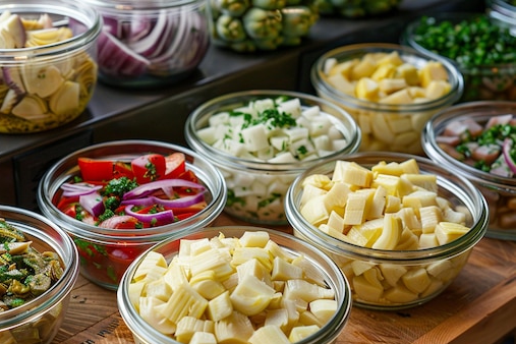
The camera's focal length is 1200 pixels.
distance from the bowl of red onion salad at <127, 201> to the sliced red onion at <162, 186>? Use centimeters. 3.4 centimeters.
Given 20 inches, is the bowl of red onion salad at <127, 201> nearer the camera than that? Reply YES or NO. NO.
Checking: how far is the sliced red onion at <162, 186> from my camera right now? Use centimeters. 103.8 centimeters.
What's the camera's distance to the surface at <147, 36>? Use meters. 1.134 meters.
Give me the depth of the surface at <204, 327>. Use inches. 34.8 inches.
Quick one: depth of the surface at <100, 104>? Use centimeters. 114.6 centimeters.
